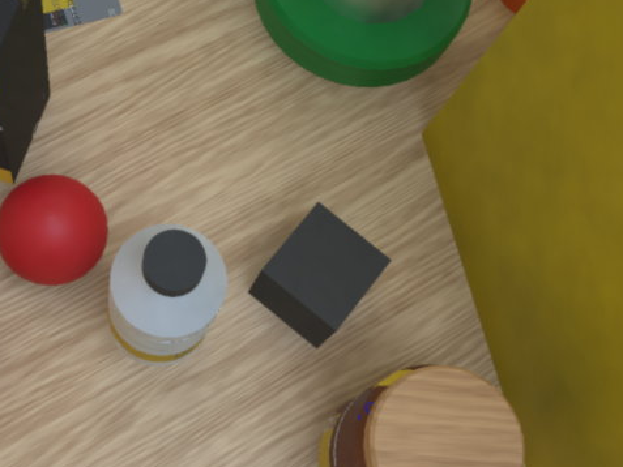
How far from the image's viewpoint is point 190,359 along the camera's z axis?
1.950ft

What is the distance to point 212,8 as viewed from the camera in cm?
66.3

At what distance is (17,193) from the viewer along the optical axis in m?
0.548

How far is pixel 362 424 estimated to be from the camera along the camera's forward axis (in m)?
0.511

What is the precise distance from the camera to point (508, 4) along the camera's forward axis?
2.310 feet

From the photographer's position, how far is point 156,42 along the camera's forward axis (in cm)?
64.8

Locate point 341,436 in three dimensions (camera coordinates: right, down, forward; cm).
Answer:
(1.5, 10.5, 53.9)

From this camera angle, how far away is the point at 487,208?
1.950ft

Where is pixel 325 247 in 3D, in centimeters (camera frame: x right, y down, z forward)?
(0.8, 0.8, 57.5)

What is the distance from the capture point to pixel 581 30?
46.4 centimetres

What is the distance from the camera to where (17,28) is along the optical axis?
1.576ft

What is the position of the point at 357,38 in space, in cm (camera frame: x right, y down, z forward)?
(2.8, -12.2, 63.7)
